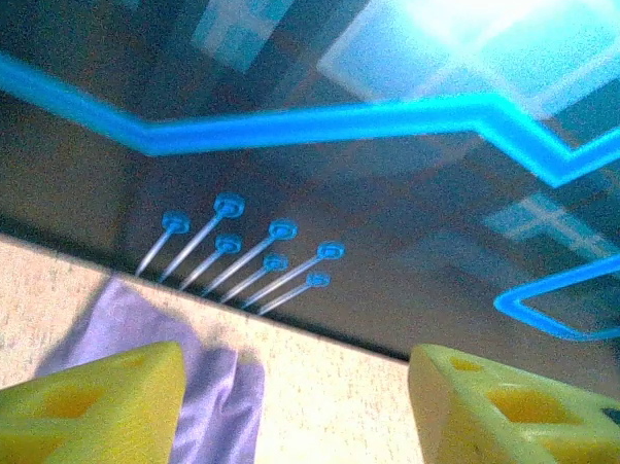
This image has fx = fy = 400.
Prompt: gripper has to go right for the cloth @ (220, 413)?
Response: No.

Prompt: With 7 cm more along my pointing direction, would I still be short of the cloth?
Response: Yes.

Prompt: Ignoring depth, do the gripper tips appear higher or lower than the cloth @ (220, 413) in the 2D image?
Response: Higher.

